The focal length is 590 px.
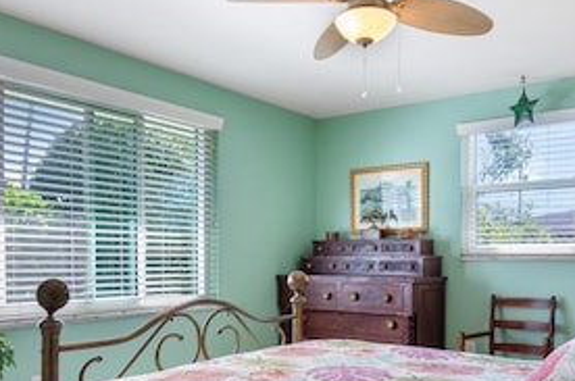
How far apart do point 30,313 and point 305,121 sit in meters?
3.01

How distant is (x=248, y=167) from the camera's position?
4.73 metres

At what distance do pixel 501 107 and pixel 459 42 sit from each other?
43.5 inches

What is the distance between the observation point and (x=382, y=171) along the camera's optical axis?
16.6 feet

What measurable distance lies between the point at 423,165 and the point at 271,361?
302cm

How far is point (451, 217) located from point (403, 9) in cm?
250

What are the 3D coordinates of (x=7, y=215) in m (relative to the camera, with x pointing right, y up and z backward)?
(-1.50, -0.15, -3.12)

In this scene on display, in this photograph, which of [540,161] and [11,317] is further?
[540,161]

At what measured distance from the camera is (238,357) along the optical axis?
228cm

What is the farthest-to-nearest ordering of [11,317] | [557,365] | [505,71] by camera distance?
[505,71], [11,317], [557,365]

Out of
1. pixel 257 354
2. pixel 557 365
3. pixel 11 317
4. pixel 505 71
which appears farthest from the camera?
pixel 505 71

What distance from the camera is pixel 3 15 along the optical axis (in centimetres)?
326

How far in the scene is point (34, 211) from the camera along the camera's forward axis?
3253mm

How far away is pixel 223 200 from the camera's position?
14.6 ft

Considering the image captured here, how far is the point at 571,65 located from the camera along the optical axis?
408 cm

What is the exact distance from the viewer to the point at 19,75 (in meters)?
3.25

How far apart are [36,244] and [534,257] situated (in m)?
3.37

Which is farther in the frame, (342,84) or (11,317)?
(342,84)

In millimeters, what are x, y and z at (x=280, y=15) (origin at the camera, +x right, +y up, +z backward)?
(-41, 887, -3258)

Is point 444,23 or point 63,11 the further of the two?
point 63,11

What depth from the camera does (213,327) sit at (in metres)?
4.28

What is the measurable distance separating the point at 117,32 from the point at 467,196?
279cm

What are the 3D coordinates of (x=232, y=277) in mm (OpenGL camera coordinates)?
(-428, -693, -4458)
